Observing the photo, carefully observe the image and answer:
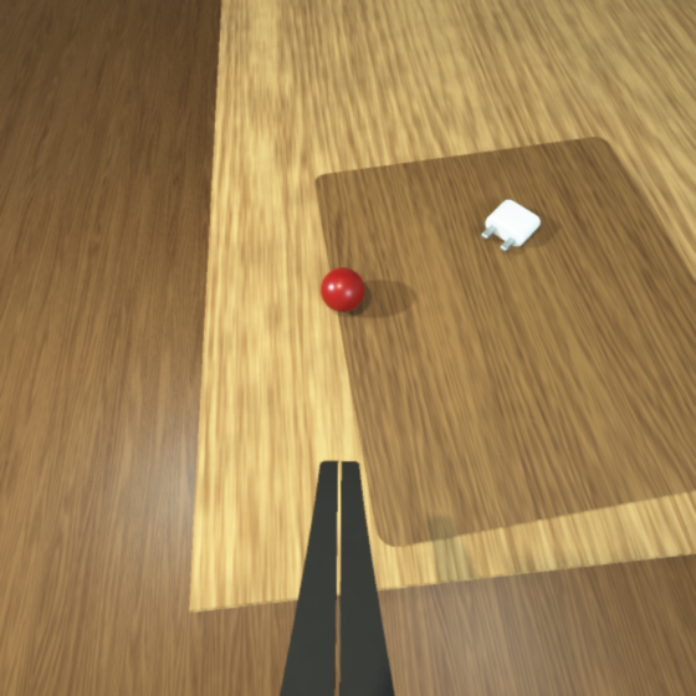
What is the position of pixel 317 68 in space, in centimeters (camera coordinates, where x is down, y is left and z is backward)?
(-36.9, 4.0, -49.6)

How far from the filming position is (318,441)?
0.307 metres

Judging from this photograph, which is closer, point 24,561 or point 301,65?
point 301,65

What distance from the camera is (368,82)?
483 millimetres

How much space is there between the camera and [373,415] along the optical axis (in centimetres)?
31.1

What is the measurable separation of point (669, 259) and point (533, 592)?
844 mm

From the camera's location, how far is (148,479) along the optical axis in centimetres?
99.3

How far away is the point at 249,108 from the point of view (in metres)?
0.467

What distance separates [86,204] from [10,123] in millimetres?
619

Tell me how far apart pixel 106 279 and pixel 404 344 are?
1.263m

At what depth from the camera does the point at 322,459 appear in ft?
0.988

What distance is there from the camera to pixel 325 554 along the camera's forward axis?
9.2 centimetres

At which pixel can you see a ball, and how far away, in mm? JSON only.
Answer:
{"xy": [342, 290], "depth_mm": 316}

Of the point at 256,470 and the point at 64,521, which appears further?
the point at 64,521

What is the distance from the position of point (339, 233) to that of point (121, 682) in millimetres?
1081

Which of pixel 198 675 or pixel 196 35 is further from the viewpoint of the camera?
pixel 196 35

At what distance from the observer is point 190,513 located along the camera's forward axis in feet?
3.144

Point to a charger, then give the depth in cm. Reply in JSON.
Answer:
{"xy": [511, 224], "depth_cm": 36.4}

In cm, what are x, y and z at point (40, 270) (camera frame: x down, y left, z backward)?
(-26.1, 103.2, -126.0)
